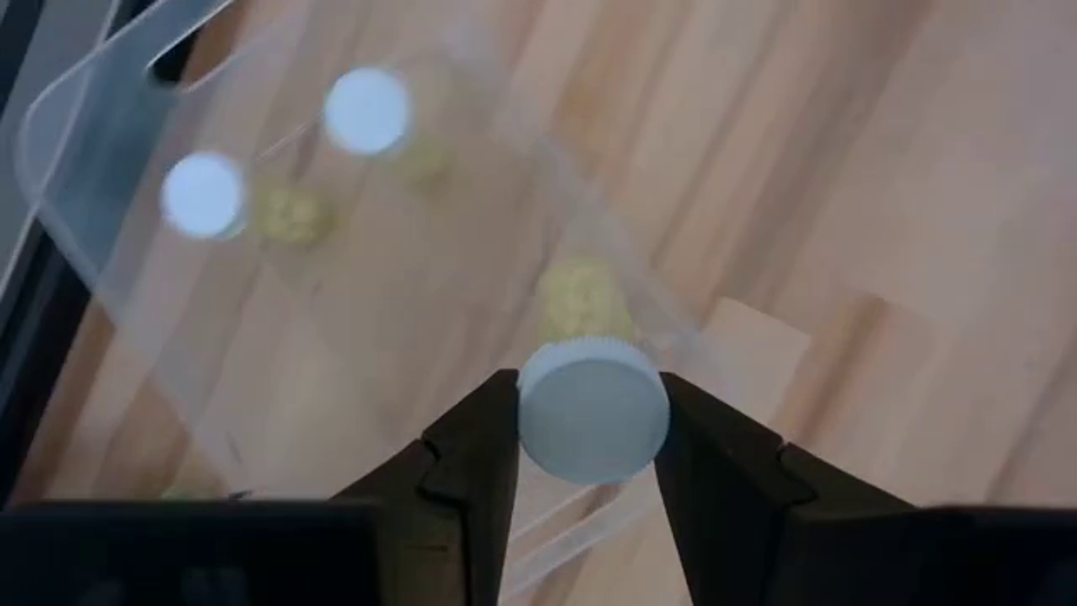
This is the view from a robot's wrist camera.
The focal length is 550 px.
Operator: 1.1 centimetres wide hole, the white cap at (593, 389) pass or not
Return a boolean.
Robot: false
